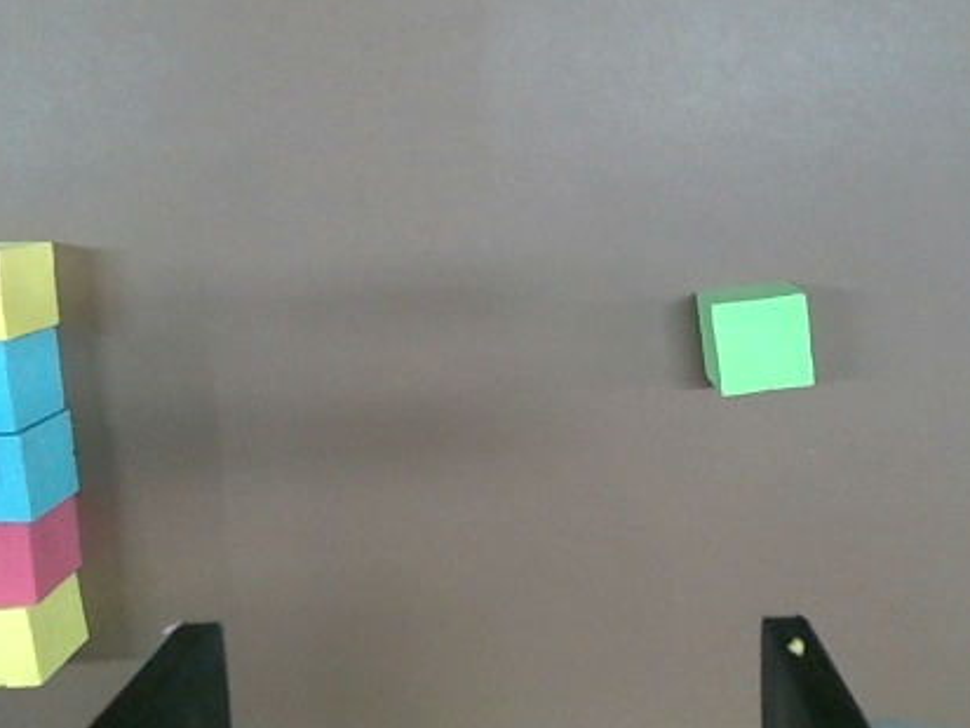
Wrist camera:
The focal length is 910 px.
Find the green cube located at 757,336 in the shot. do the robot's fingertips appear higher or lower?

lower

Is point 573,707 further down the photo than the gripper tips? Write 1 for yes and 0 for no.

1

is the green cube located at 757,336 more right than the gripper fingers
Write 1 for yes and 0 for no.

1

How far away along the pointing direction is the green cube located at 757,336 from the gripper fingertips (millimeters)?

401

